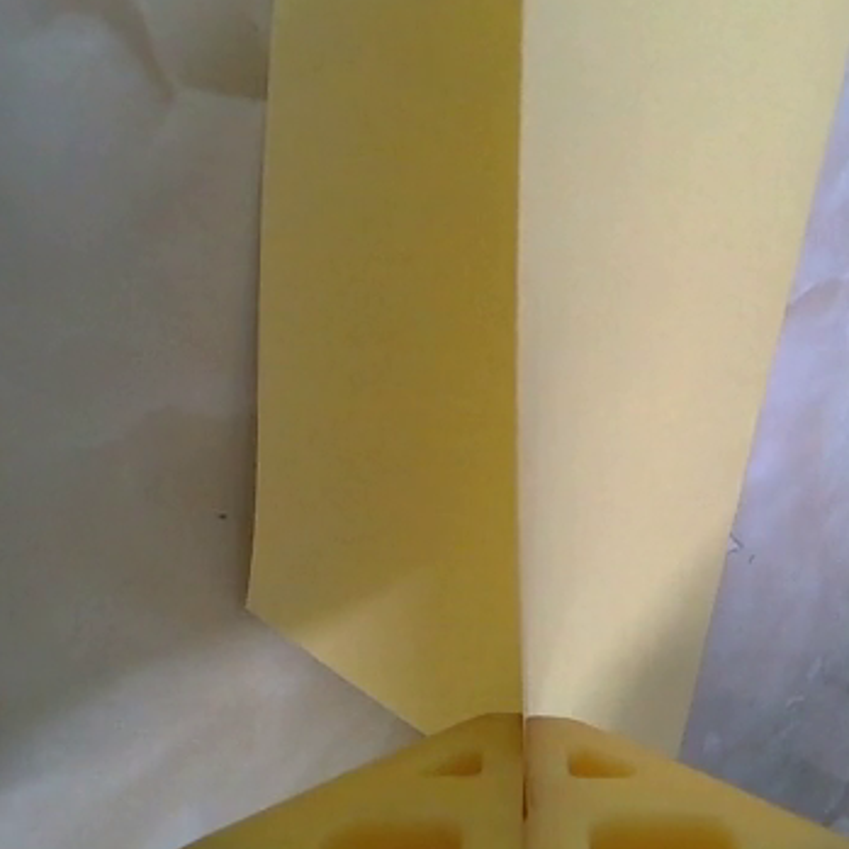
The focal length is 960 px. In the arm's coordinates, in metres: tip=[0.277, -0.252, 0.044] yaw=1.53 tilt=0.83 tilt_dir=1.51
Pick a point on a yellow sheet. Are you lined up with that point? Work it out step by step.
Yellow sheet: pixel (497, 349)
Spot straight below the gripper: (333, 627)
Offset right in the picture ~ 0.004 m
Offset up in the picture ~ 0.040 m
Picture right, in the arm's axes = (cos(yaw), sin(yaw)) = (cos(1.53), sin(1.53)) = (0.041, 0.999)
Picture up, in the arm's axes = (-sin(yaw), cos(yaw)) = (-0.999, 0.041)
Move = offset right * picture right + offset up * picture up = 0.004 * (0.041, 0.999) + 0.040 * (-0.999, 0.041) = (-0.040, 0.006) m
Target = tip + move = (0.277, -0.252) + (-0.040, 0.006) = (0.237, -0.246) m
Distance to move = sqrt((-0.040)**2 + 0.006**2) = 0.040 m
Lined up (within 0.02 m)? 0.040 >= 0.02, so no
